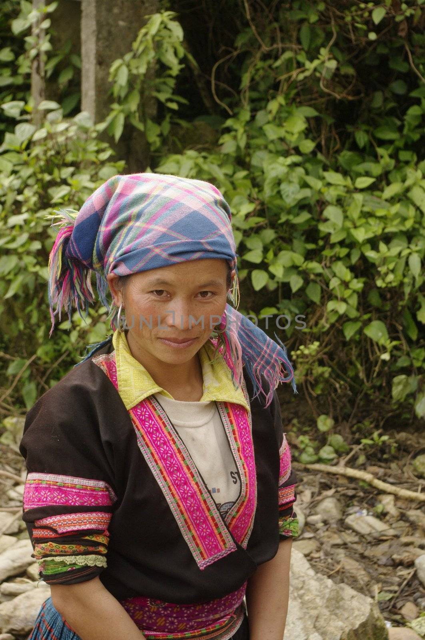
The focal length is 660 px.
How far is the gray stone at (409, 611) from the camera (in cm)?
250.8
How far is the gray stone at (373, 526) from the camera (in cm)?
301.8
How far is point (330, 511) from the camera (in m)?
3.129
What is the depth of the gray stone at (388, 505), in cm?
314.6
